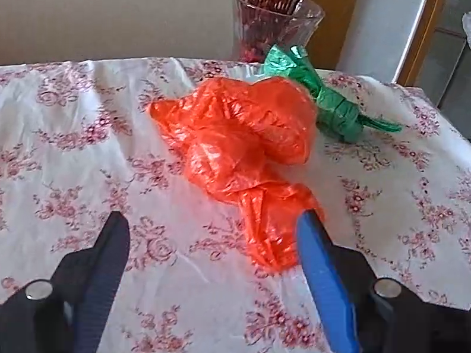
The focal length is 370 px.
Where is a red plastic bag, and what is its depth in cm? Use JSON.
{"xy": [227, 129], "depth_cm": 22.1}
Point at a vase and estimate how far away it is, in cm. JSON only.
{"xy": [257, 27], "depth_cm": 47.2}
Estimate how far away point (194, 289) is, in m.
0.180
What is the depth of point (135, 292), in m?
0.173
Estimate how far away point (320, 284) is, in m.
0.091
